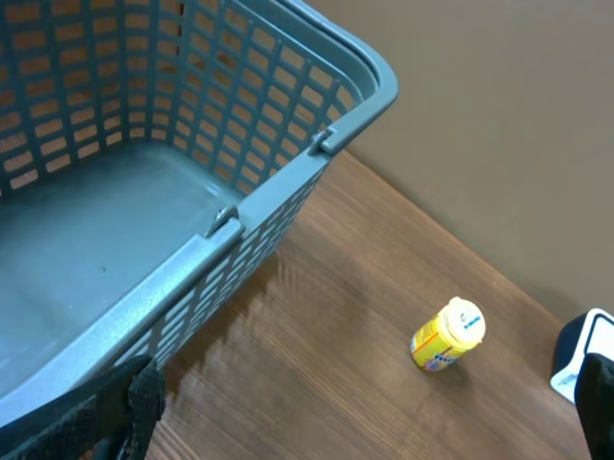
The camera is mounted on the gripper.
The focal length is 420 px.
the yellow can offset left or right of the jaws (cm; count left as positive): -9
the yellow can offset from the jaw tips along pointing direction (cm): 30
